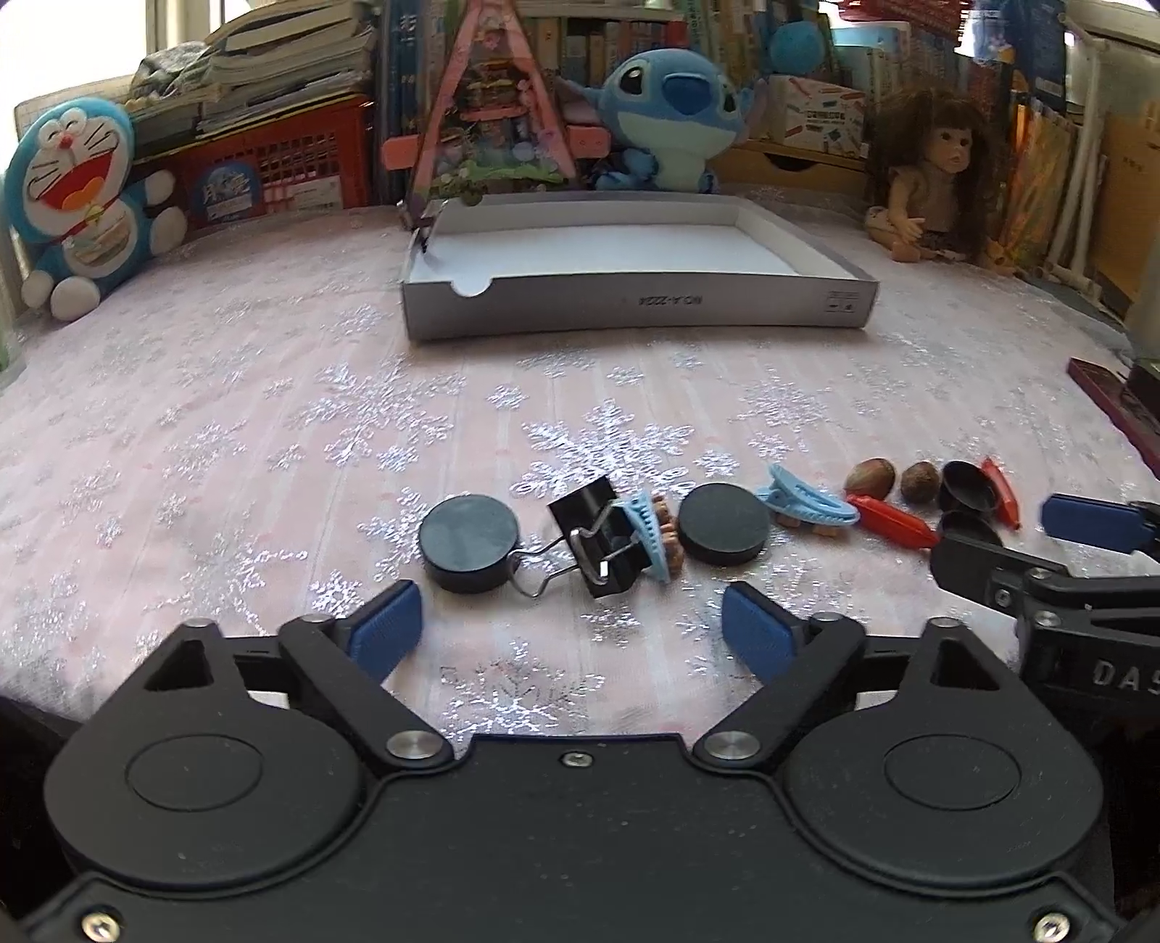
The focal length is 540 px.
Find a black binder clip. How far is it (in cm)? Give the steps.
Position in the image: (602, 538)
Edges: (520, 592), (630, 518)
Span in the image = √((630 − 520)² + (592 − 518)²) = 133 px
True span ≈ 4.1 cm
Depth = focal length × true span / span in the image = 540 × 4.1 / 133 = 16.6 cm
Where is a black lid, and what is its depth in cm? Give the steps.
Position in the image: (469, 535)
Edges: (419, 548), (519, 539)
Span in the image = √((519 − 419)² + (548 − 539)²) = 100 px
True span ≈ 3.2 cm
Depth = focal length × true span / span in the image = 540 × 3.2 / 100 = 17.3 cm
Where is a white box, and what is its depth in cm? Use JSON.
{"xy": [707, 279], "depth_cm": 29.6}
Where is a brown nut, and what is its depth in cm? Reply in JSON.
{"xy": [871, 476], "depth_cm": 19.2}
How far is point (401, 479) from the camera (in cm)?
20.4
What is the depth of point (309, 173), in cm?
50.4
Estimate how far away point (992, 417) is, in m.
0.258
